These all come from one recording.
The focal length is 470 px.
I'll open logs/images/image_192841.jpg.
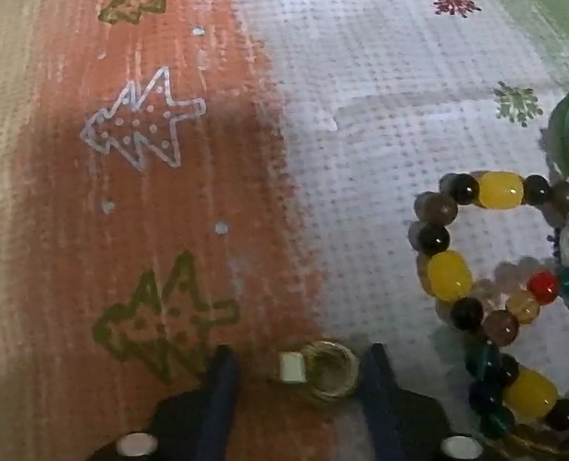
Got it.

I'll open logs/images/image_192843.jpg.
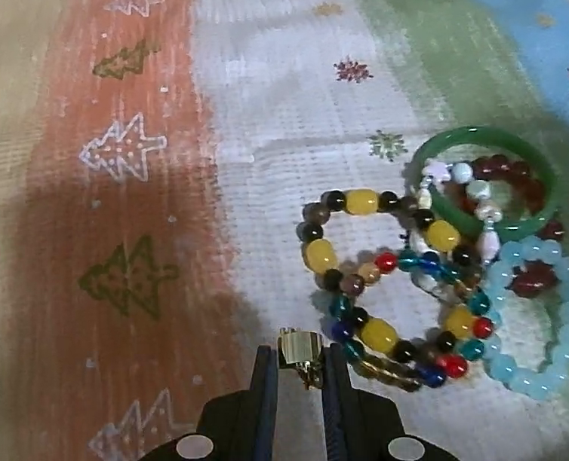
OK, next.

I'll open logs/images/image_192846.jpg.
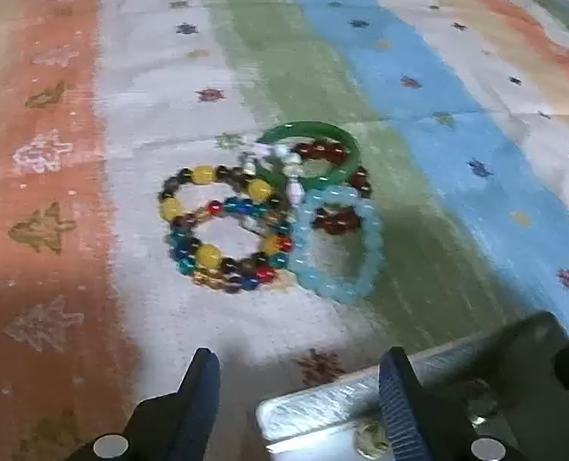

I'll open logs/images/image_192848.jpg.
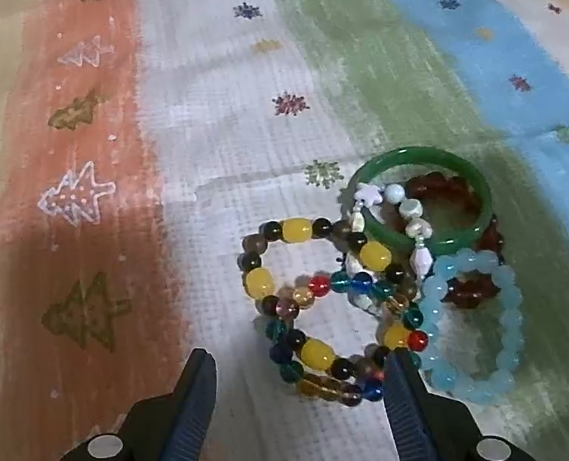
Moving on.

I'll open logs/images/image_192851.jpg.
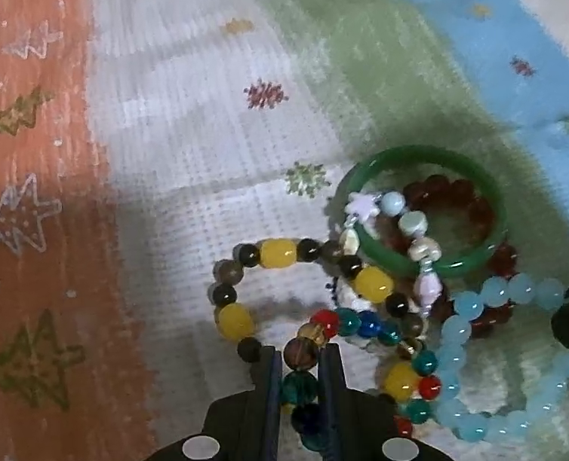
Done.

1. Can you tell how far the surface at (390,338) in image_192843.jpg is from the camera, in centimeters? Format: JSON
{"answer_cm": 17.9}
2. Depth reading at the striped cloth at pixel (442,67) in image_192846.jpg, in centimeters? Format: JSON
{"answer_cm": 44.6}
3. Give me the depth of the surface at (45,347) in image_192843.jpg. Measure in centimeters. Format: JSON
{"answer_cm": 16.8}
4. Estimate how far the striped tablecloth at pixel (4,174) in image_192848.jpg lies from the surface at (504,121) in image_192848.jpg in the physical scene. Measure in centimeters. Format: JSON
{"answer_cm": 32.6}
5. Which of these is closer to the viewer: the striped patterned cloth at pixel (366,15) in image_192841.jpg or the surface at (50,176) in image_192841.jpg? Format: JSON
{"answer": "surface at (50,176) in image_192841.jpg"}
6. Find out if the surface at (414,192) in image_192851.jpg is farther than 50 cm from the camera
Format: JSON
{"answer": false}
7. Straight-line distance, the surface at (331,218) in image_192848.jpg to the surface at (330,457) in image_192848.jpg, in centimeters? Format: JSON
{"answer_cm": 11.8}
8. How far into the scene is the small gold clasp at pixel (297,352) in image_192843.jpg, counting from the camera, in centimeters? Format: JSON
{"answer_cm": 12.5}
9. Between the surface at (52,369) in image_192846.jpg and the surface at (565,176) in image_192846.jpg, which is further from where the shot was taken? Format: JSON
{"answer": "surface at (565,176) in image_192846.jpg"}
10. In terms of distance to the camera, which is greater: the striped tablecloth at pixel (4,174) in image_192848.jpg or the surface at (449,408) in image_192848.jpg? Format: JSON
{"answer": "striped tablecloth at pixel (4,174) in image_192848.jpg"}
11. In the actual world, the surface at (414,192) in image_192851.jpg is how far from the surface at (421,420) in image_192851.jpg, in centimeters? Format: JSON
{"answer_cm": 10.4}
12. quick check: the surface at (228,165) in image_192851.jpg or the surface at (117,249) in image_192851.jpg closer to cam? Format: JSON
{"answer": "surface at (117,249) in image_192851.jpg"}
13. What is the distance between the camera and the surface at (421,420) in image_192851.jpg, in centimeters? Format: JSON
{"answer_cm": 15.3}
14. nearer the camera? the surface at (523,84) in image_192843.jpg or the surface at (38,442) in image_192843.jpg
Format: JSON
{"answer": "surface at (38,442) in image_192843.jpg"}
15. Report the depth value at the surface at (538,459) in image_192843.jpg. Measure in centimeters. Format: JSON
{"answer_cm": 15.9}
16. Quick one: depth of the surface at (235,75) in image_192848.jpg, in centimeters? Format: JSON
{"answer_cm": 29.3}
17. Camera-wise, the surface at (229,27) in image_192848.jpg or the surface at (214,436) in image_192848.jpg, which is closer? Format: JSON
{"answer": "surface at (214,436) in image_192848.jpg"}
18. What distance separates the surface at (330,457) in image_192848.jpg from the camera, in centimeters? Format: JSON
{"answer_cm": 16.9}
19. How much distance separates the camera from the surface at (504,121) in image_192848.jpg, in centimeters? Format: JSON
{"answer_cm": 29.3}
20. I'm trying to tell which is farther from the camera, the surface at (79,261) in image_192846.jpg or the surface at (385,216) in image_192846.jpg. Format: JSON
{"answer": "surface at (385,216) in image_192846.jpg"}
